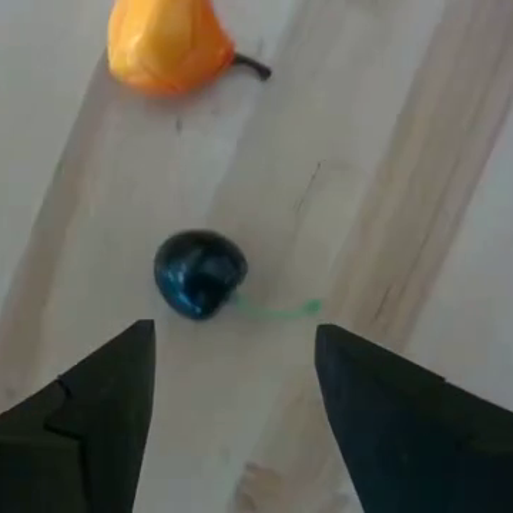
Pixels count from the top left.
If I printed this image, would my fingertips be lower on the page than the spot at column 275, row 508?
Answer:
No.
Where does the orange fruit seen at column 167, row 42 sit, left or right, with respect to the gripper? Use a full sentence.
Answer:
With respect to the fingers, the orange fruit seen at column 167, row 42 is located on the left.
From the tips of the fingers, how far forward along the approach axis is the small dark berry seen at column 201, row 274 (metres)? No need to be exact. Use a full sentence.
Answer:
In the pointing direction, the distance still to close between the jaws and the small dark berry seen at column 201, row 274 is 0.02 metres.
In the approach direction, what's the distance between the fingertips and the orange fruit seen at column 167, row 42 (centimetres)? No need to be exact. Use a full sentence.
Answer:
Looking down the gripper's axis, the fingertips are behind the orange fruit seen at column 167, row 42 by 3 centimetres.
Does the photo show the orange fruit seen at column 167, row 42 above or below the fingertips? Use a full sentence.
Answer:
In the photo, the orange fruit seen at column 167, row 42 is above the fingertips.
